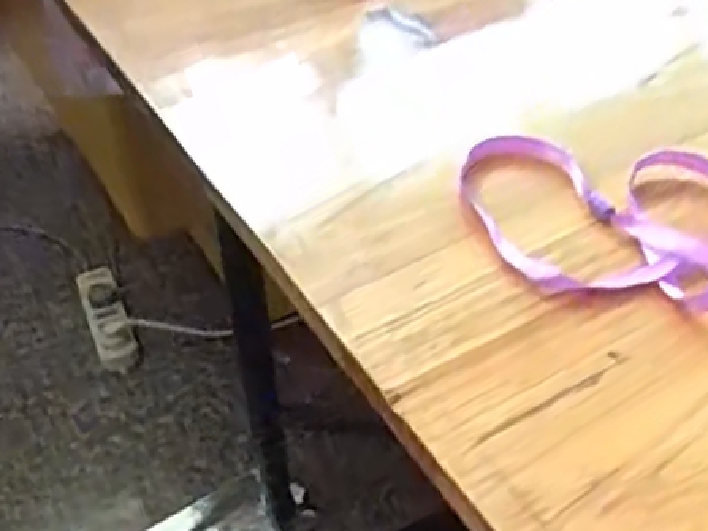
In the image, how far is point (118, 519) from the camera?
120.7cm

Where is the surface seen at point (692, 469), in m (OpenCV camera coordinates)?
(0.125, 0.075, 0.349)

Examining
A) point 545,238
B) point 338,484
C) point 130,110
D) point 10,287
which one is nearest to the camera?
point 545,238

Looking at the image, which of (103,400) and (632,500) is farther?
(103,400)

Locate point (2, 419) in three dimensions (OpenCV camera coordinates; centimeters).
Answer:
(-50.0, 21.8, 136.7)

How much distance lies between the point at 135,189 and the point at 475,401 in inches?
31.02

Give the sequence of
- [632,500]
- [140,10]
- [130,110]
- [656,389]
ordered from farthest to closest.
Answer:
[130,110] > [140,10] > [656,389] > [632,500]

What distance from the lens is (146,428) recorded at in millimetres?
1292

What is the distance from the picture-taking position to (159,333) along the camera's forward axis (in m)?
1.394

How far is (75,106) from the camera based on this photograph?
3.132 feet

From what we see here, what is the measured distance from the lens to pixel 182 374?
4.406ft

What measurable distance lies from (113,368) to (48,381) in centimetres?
9.7

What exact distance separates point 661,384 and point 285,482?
0.897m

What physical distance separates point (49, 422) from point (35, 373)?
0.117 m

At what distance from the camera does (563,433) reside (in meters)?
0.363

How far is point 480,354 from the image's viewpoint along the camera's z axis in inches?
15.58

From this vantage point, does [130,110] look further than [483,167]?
Yes

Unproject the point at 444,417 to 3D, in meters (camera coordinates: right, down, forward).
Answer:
(0.035, 0.059, 0.371)

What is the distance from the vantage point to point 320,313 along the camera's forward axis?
1.375 feet

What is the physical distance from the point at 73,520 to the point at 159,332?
0.979ft

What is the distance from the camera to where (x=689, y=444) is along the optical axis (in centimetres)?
35.6

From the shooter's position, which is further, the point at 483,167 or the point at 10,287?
the point at 10,287
